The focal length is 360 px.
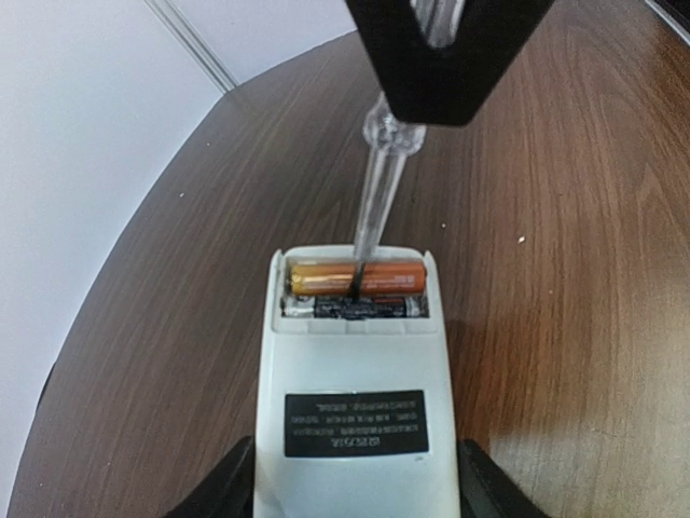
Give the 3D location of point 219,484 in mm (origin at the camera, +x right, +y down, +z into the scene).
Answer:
(-30, 47, 67)

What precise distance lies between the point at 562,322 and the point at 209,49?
31.21 inches

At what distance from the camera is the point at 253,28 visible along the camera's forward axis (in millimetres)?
563

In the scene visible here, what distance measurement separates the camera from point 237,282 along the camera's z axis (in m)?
0.245

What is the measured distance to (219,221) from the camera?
0.313 meters

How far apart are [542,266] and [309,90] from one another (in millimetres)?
365

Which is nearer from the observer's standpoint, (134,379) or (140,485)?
(140,485)

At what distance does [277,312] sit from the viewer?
0.106 m

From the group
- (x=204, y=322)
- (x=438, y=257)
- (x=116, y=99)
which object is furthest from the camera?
(x=116, y=99)

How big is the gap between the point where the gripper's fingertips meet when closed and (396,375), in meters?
0.027

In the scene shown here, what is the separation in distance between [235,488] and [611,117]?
247mm

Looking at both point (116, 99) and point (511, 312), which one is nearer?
point (511, 312)

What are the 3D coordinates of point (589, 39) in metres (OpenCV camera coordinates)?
(0.194, -0.189, 0.214)

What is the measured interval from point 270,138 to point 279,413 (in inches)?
13.38

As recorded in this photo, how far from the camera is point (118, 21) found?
18.31 inches

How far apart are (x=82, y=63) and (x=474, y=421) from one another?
70.8 cm

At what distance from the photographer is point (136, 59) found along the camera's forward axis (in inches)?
20.01

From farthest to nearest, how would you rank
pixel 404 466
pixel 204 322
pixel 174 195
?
pixel 174 195
pixel 204 322
pixel 404 466

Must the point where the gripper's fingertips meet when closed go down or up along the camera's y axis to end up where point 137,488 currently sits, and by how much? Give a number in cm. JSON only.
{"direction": "down", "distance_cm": 9.2}

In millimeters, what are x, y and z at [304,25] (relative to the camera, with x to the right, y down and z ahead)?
(-85, -423, 529)

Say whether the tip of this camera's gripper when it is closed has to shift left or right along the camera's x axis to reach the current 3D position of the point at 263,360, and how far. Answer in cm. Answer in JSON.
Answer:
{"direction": "left", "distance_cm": 2.6}

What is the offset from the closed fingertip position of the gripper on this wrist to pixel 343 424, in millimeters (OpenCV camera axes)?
(-4, -13, -6)

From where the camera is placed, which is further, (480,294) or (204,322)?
(204,322)

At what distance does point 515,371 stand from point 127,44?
751 mm

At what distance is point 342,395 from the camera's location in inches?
3.59

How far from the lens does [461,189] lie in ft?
0.628

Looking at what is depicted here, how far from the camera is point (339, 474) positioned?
8.0cm
